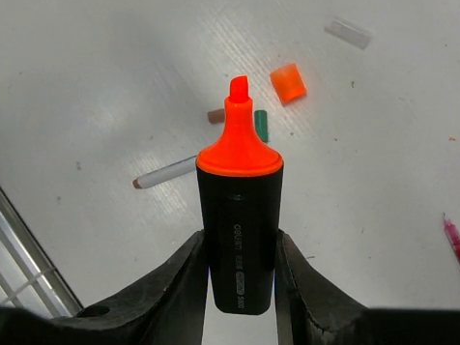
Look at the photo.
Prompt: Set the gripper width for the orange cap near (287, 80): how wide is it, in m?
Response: 0.026 metres.

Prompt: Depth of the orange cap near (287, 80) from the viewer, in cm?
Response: 36.9 centimetres.

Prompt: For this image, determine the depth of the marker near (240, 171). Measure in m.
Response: 0.114 metres.

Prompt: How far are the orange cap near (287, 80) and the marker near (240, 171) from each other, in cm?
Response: 27.8 centimetres.

